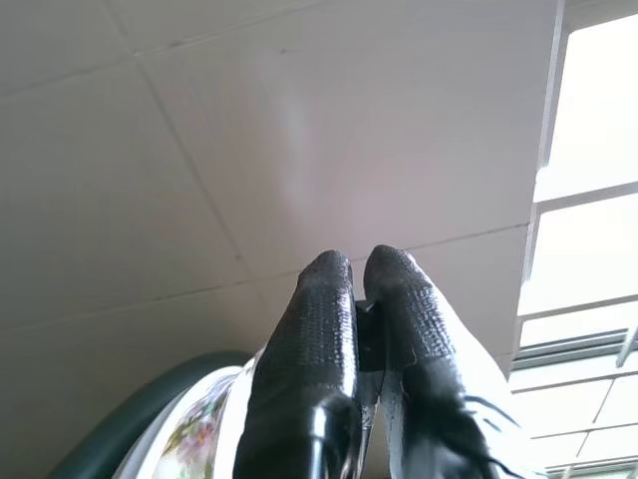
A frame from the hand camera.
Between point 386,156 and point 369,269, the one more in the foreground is point 369,269.
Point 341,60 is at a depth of 25.3 cm.
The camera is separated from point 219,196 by 32.4 cm.
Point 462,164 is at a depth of 30.7 cm.
